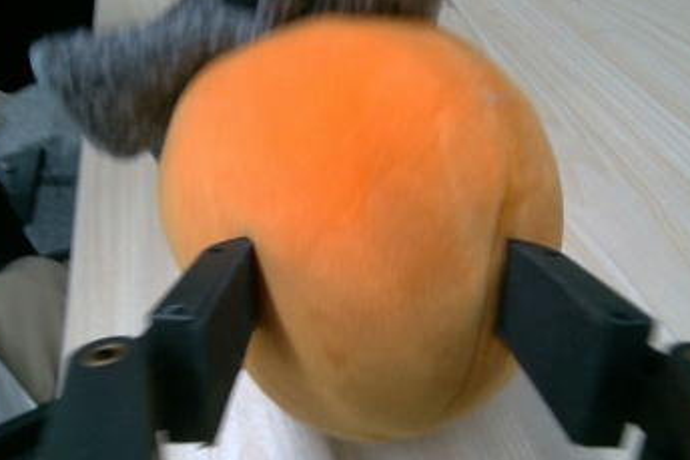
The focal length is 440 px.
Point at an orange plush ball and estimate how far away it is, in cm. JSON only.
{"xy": [358, 149], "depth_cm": 10.0}
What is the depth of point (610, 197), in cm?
20.2
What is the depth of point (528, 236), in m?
0.094
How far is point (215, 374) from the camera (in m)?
0.068
